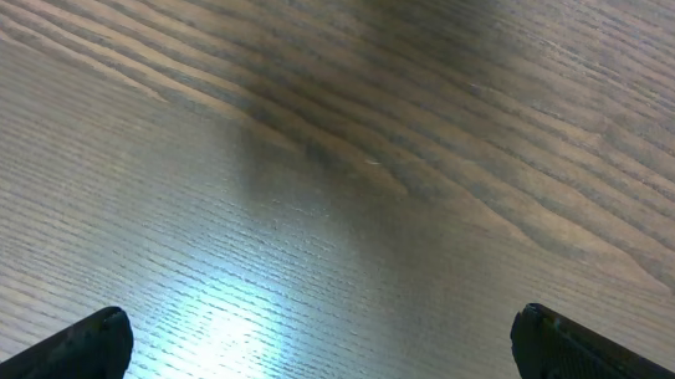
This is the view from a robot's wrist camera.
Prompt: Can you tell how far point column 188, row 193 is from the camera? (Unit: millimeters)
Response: 207

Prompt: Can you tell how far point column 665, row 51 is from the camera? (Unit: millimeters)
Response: 233

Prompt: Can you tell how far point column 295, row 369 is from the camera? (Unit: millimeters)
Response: 212

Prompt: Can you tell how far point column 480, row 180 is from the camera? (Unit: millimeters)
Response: 222

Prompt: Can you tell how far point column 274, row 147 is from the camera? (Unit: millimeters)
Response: 212

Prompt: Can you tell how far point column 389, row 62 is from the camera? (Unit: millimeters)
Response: 218

